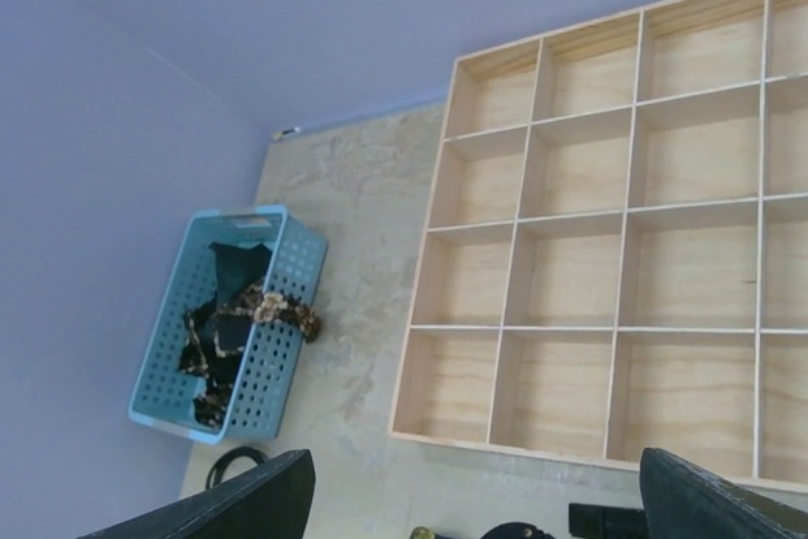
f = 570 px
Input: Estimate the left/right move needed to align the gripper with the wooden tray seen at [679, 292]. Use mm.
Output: right 184
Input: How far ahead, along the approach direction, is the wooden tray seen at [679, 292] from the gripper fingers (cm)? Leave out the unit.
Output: 30.3
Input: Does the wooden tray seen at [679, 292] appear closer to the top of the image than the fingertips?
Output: yes
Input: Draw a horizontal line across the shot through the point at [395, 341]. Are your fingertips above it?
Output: no
